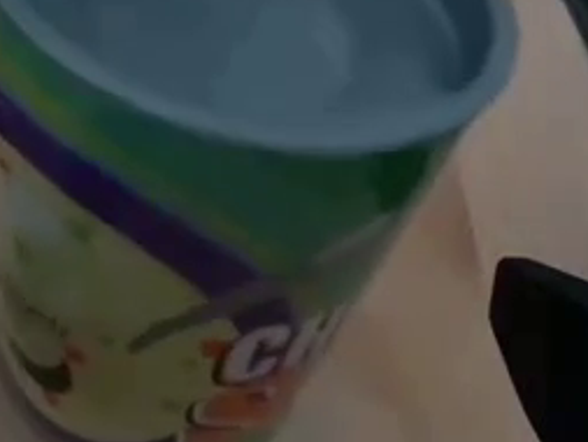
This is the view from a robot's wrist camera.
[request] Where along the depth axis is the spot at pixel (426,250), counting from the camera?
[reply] 7.4in.
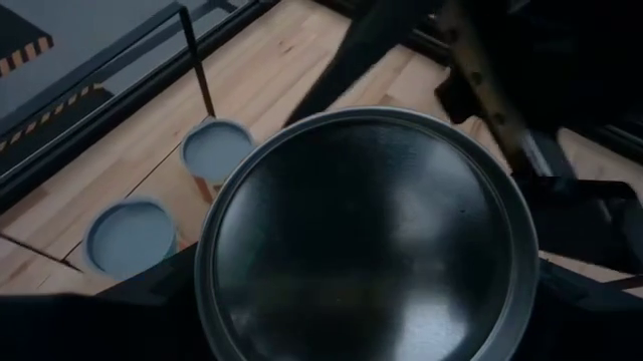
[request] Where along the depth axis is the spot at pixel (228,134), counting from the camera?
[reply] 11.8in.
